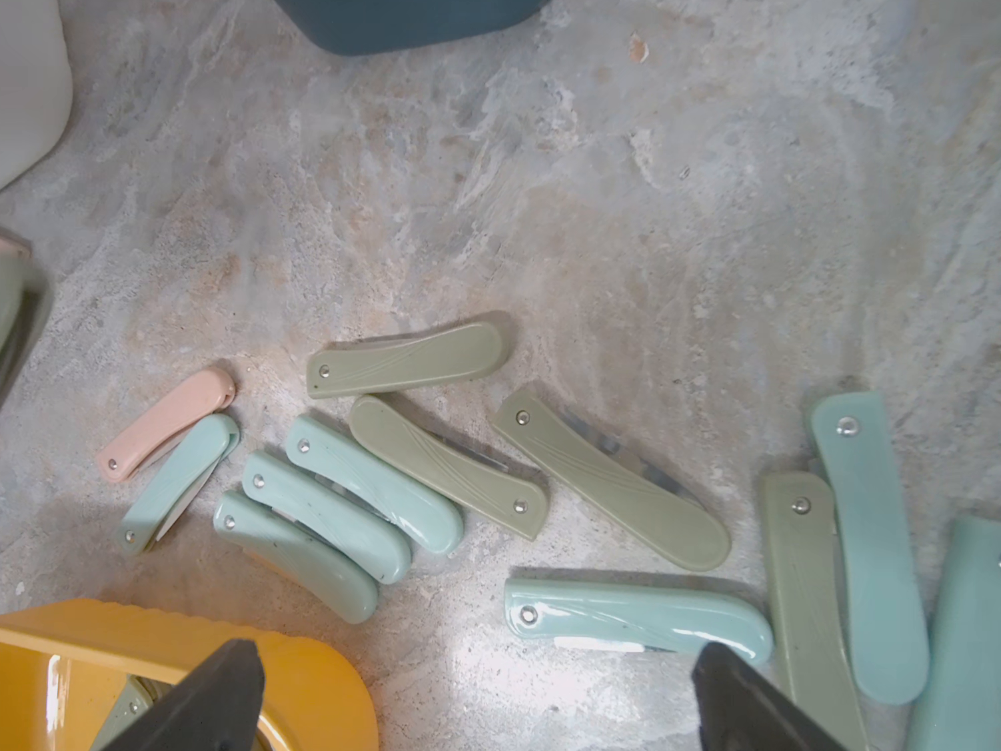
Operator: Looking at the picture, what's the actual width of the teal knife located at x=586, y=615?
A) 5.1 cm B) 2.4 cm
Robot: B
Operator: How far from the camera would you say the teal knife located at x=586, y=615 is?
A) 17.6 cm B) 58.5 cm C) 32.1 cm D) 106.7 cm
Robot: A
